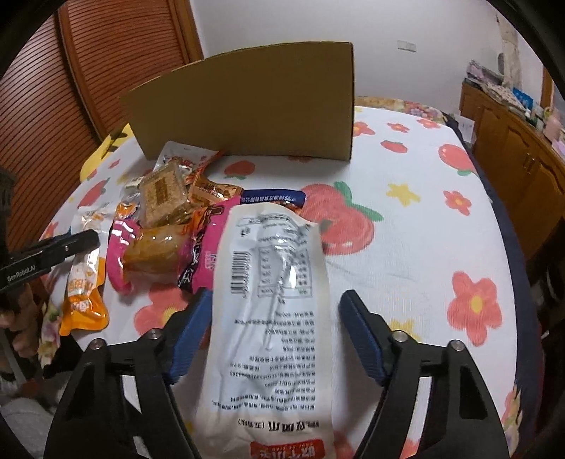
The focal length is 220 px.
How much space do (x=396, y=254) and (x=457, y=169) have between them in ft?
0.561

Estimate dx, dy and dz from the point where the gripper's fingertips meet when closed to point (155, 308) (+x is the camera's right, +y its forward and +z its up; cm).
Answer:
(-8.9, 0.5, -1.8)

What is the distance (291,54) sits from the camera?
136 millimetres

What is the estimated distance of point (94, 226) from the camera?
0.572 feet

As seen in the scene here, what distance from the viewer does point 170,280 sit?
0.141 meters

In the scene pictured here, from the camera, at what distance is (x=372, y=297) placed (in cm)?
12.1

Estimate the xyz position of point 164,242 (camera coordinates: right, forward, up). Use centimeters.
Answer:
(-7.4, 13.1, -0.6)

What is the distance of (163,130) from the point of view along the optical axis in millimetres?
238

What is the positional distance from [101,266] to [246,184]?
16.5cm

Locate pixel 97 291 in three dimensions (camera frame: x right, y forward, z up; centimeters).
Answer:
(-15.0, 13.1, -4.8)

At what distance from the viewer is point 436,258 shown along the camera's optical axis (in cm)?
12.7

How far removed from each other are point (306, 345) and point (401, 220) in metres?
0.123

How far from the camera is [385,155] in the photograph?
8.41 inches

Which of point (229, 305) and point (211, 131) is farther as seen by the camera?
point (211, 131)

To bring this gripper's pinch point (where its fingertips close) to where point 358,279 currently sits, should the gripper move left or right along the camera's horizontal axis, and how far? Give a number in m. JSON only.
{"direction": "right", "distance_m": 0.051}

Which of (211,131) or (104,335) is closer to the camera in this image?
(104,335)

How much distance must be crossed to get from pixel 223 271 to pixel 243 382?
61mm

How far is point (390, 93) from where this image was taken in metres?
1.505

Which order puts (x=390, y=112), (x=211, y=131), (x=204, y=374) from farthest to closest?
1. (x=390, y=112)
2. (x=211, y=131)
3. (x=204, y=374)

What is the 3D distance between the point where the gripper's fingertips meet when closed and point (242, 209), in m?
0.060

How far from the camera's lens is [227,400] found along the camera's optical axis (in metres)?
0.079

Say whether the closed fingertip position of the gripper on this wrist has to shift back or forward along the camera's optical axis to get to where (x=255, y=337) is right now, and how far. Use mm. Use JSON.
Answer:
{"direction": "back", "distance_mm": 34}

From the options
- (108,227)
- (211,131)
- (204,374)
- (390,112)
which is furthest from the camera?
(390,112)

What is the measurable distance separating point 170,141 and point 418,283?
12.40 inches

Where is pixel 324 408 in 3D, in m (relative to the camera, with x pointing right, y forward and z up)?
(0.023, 0.078, -0.084)

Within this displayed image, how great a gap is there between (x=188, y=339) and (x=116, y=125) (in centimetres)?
101.5

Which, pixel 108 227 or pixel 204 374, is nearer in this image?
pixel 204 374
